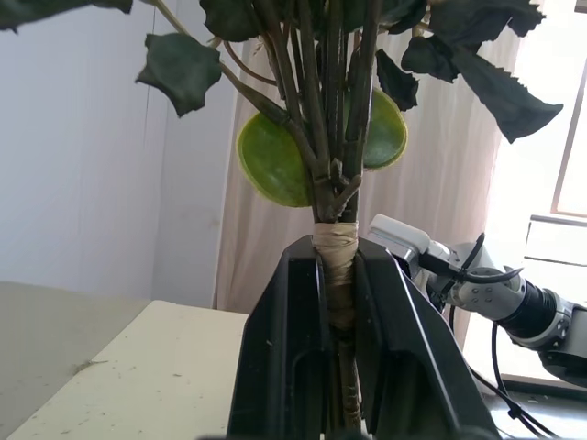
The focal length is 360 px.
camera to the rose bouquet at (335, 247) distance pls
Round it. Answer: roughly 8 centimeters
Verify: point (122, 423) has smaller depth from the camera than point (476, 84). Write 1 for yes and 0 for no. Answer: 0
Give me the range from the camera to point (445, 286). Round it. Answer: roughly 34 centimeters
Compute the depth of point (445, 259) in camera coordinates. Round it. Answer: roughly 33 centimeters
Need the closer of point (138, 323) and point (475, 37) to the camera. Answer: point (475, 37)
